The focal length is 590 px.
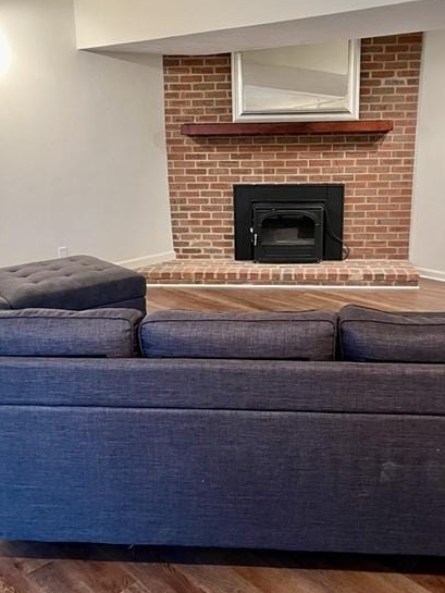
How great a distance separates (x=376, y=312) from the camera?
179 cm

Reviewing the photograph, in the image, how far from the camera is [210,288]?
5224 mm

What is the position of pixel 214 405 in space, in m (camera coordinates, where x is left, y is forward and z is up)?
(0.02, 1.70, -0.32)

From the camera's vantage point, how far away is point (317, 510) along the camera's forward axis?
1.75 m

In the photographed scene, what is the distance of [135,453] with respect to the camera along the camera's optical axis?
5.80ft

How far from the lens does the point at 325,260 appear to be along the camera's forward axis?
5.51 metres

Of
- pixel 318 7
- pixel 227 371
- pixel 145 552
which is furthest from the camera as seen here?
pixel 318 7

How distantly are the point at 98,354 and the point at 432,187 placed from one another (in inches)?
167

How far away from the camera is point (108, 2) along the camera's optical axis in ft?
14.7

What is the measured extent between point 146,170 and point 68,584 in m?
4.17

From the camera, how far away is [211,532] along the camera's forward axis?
1.82 m

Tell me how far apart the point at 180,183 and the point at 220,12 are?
2059 mm

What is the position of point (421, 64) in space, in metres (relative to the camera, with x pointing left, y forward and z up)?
(-1.74, 5.04, 2.02)

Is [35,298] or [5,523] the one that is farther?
[35,298]

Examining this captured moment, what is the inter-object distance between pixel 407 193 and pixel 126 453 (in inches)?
169

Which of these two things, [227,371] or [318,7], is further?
[318,7]

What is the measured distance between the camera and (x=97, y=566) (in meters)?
1.97

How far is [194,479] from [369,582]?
66cm

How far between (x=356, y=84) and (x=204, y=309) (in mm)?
2371

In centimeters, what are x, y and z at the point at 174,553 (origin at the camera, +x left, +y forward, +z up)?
(16, 201, -88)

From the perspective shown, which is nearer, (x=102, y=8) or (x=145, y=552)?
(x=145, y=552)

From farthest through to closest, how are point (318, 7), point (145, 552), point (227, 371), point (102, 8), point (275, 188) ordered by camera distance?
point (275, 188)
point (102, 8)
point (318, 7)
point (145, 552)
point (227, 371)

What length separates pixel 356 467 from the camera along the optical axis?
169cm
